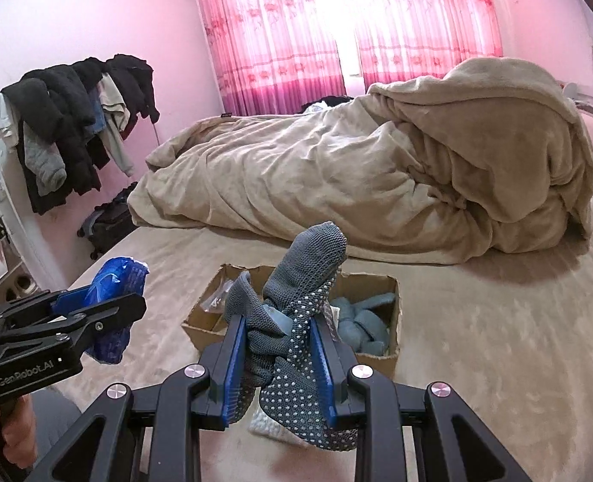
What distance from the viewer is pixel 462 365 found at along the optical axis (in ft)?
0.848

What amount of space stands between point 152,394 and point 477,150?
437 mm

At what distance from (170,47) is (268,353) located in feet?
9.362

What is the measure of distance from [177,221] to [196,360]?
47.8cm

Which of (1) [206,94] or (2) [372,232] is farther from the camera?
(1) [206,94]

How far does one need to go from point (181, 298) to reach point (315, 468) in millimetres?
356

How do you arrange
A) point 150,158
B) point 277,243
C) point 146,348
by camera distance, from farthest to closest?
point 150,158, point 277,243, point 146,348

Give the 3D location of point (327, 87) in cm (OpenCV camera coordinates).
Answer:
(34.2, -155.7, 234.3)

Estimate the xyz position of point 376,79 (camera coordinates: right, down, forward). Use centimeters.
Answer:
(80.8, -157.7, 215.2)

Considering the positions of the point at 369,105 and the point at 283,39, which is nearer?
the point at 369,105

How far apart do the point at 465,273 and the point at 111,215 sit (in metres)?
1.720

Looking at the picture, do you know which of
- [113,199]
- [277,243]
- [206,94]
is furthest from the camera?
[206,94]

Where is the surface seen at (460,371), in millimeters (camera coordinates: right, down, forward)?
(208, 158, 252)

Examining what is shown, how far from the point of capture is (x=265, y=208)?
52.8 cm

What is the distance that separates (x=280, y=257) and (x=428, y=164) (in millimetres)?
329

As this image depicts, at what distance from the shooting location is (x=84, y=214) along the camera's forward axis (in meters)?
1.381

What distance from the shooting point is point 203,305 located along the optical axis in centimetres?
33.2

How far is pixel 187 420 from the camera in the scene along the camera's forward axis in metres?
0.050

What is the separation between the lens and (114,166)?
1.533 metres

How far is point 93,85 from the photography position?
993 mm

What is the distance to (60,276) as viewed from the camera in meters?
1.217

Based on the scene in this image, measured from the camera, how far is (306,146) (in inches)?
21.66

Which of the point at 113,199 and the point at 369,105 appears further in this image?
the point at 113,199
